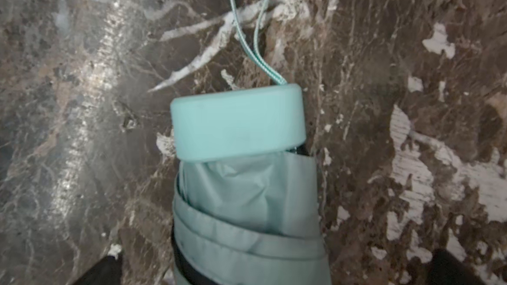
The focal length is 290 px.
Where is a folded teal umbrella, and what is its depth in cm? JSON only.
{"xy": [249, 227], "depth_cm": 11.0}
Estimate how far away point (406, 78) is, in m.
0.15
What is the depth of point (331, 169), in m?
0.15
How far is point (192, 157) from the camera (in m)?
0.11
